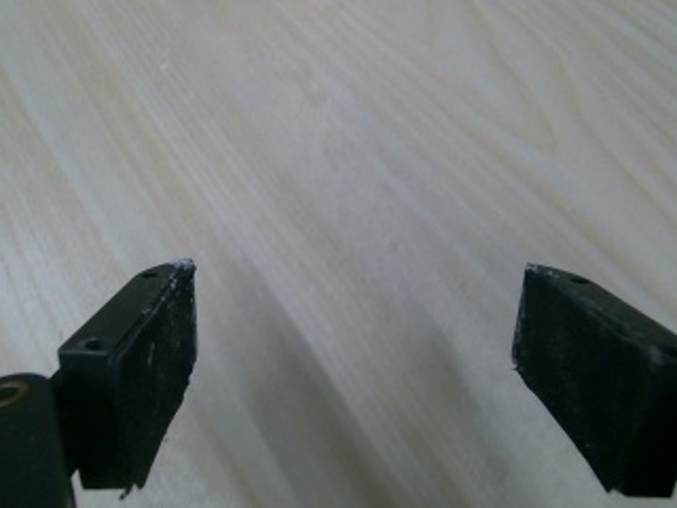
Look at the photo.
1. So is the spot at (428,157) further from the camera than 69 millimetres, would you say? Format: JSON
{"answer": true}
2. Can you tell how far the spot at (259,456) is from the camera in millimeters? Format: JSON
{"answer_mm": 116}
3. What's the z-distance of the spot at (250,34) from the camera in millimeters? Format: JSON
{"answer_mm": 159}
